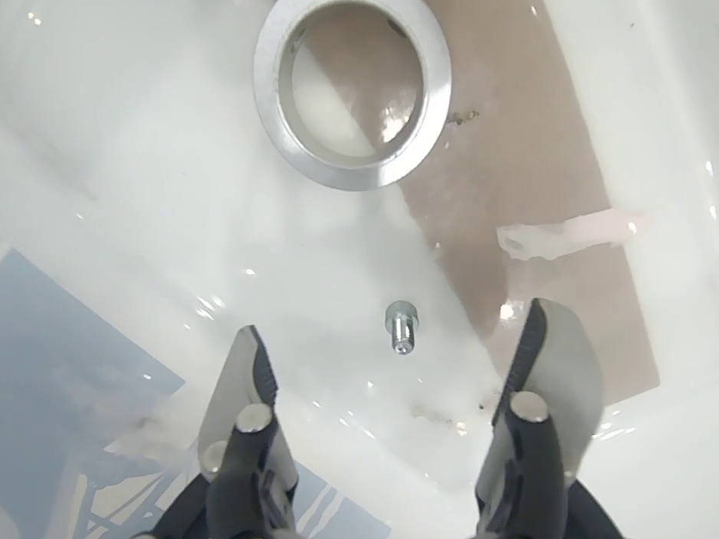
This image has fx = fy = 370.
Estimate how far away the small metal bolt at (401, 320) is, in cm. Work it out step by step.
Physical size ≈ 2.1 cm
Edge pixels: (401, 300), (401, 355)
Size in the image = 355 - 300 = 55 px
Distance from the camera = focal length · physical size / size in the image = 370 · 2.1 / 55 = 14.1 cm
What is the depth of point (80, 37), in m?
0.092
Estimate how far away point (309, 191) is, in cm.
11.9
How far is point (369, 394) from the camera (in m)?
0.169
